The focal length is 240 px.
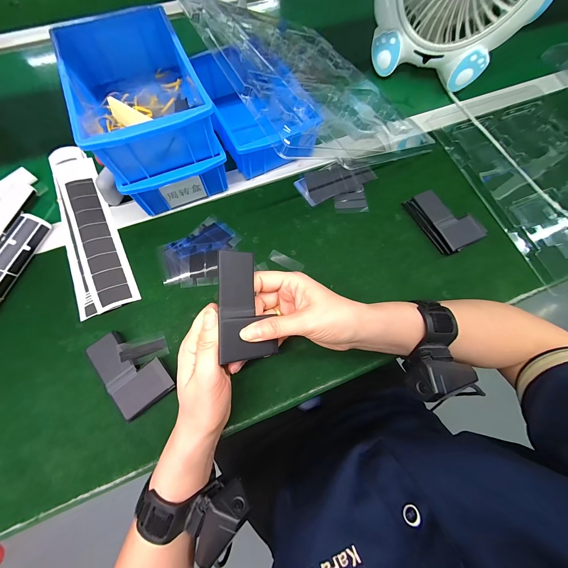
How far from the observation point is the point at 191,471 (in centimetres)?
20.6

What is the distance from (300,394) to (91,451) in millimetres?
233

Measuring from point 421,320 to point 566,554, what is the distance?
0.505 feet

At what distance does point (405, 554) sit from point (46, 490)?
0.338 meters

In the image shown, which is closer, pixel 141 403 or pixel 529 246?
pixel 141 403

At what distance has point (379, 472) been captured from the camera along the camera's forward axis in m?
0.201

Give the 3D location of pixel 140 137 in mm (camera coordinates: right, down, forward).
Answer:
(-145, -148, 244)

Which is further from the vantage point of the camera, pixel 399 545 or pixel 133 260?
pixel 133 260

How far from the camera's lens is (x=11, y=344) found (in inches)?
11.40

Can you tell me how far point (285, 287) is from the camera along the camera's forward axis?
0.231 metres

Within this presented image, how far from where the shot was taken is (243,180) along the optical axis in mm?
375

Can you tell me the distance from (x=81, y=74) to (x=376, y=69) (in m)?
0.480

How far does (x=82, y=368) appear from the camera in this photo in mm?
284

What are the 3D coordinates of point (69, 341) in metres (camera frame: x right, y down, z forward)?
(-0.261, 0.070, 0.293)

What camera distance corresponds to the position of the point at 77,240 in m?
0.327

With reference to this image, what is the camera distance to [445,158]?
1.369 ft

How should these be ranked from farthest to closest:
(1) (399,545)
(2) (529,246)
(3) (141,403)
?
1. (2) (529,246)
2. (3) (141,403)
3. (1) (399,545)

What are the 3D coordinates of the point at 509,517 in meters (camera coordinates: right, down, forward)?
(0.142, 0.147, 0.152)

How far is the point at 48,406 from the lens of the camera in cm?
27.2

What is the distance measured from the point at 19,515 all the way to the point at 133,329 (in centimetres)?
20.0

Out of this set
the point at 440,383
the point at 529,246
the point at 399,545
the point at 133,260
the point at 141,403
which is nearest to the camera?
the point at 399,545

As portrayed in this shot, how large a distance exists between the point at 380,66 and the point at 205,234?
1.488 feet

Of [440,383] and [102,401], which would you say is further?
[102,401]
